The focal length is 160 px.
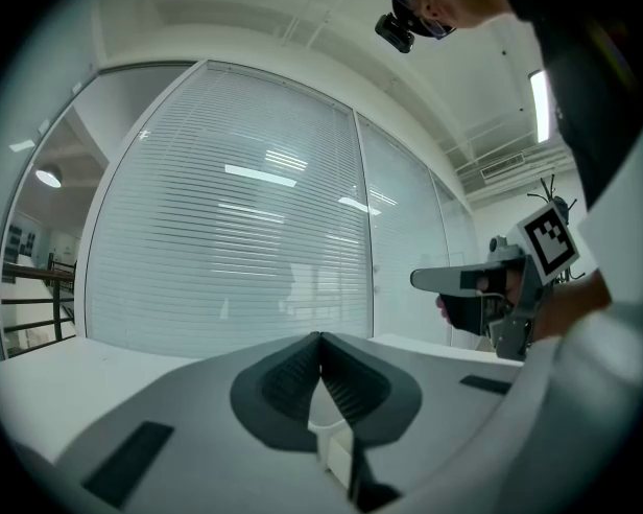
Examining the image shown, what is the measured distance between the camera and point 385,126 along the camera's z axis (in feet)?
3.42

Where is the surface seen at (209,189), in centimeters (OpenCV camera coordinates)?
(-36.2, -21.8, 41.9)

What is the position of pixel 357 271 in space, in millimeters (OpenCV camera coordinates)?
(155, 61, 671)

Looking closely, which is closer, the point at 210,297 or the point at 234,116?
the point at 210,297

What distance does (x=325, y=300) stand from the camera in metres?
0.57

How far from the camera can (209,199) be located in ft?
1.37

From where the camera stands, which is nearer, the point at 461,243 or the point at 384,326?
the point at 384,326

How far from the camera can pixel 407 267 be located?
86.1 centimetres

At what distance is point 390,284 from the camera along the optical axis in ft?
2.51

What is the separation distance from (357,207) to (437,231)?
944 mm

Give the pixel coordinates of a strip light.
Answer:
(540, 103)

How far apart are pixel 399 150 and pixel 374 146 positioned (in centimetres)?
38.6

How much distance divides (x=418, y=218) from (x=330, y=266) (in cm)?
84.2

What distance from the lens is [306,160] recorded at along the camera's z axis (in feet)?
2.05

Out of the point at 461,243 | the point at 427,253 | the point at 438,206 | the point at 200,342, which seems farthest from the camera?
the point at 461,243

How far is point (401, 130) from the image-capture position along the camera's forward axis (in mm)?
1219

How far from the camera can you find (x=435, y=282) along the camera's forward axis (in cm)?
14.1

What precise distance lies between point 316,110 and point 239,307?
1.08 metres
